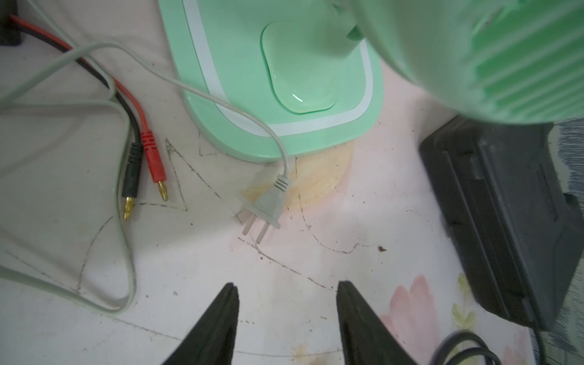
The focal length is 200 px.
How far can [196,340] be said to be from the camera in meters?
0.063

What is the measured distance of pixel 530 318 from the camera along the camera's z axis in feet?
0.740

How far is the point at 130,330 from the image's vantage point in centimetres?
13.0

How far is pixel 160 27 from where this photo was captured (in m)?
0.152

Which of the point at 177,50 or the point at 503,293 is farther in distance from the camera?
the point at 503,293

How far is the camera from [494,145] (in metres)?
0.203

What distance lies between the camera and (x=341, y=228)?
20.1 centimetres

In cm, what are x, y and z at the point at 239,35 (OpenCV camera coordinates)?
(-3.7, -10.0, 15.4)

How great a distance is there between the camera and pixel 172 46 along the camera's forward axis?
0.444 ft

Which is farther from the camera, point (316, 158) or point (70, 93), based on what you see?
point (316, 158)

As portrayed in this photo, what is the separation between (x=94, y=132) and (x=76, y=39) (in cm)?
5.6

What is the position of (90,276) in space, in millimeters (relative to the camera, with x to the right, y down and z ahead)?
(-121, 56, 125)

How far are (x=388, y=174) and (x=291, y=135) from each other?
5.25 inches

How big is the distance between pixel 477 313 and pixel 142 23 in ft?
1.546

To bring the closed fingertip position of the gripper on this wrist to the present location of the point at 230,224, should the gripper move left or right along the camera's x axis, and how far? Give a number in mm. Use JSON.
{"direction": "left", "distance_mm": 45}

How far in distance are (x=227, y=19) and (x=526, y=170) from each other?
13.13 inches

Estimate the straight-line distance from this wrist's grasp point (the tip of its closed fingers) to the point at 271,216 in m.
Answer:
0.067

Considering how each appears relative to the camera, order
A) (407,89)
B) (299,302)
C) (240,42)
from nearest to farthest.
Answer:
1. (240,42)
2. (299,302)
3. (407,89)

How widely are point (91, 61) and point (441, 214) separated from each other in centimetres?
36.5

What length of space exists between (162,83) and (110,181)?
0.238 feet

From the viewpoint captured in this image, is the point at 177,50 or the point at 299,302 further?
the point at 299,302

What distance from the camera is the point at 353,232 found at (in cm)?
20.6

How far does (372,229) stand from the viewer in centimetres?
21.6

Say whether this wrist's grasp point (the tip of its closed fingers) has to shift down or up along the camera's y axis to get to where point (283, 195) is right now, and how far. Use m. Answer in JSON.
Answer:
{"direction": "up", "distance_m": 0.037}

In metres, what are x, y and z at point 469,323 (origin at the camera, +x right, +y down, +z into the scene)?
(0.237, 0.178, 0.267)

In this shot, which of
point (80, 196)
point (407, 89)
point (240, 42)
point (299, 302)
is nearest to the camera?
point (80, 196)

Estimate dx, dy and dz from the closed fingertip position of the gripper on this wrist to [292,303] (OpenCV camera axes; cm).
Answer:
(0.4, 5.0, 7.9)
